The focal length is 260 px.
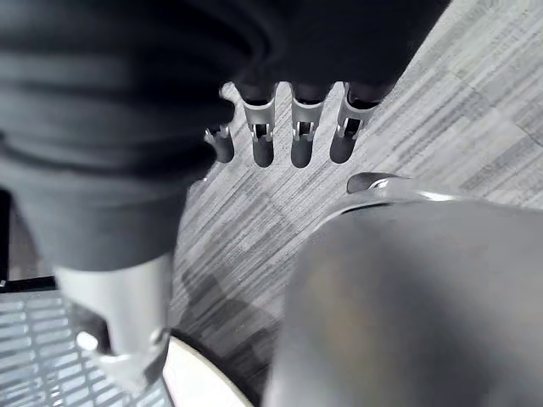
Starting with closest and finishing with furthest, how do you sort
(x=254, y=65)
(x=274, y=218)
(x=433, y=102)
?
(x=254, y=65) → (x=433, y=102) → (x=274, y=218)

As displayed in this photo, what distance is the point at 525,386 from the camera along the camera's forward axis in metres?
0.09

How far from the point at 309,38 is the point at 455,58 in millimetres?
676

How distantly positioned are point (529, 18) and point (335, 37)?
0.73 m

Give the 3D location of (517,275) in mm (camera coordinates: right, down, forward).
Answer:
(131, 32, 131)

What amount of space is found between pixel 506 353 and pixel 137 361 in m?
0.17

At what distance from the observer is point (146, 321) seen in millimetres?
120

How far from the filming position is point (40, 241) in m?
0.09

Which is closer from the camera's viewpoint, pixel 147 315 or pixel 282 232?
pixel 147 315

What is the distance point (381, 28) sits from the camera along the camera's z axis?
0.08 m

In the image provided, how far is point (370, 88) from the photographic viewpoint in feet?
0.37

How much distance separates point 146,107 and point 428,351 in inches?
5.71

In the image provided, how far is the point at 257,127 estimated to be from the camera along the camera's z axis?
17.6cm

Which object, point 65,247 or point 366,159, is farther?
point 366,159

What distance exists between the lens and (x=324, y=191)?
0.75 m

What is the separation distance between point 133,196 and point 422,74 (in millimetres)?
718

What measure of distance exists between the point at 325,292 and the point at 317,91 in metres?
0.12

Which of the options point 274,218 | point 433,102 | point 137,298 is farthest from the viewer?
point 274,218

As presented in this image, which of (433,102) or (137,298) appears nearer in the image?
(137,298)

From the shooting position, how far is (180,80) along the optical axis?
67mm

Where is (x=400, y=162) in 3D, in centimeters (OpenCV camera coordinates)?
(32.5, -12.2, 61.2)

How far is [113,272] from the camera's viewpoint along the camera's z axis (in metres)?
0.10

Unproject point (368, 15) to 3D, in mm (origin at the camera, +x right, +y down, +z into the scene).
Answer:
(30, -57, 74)
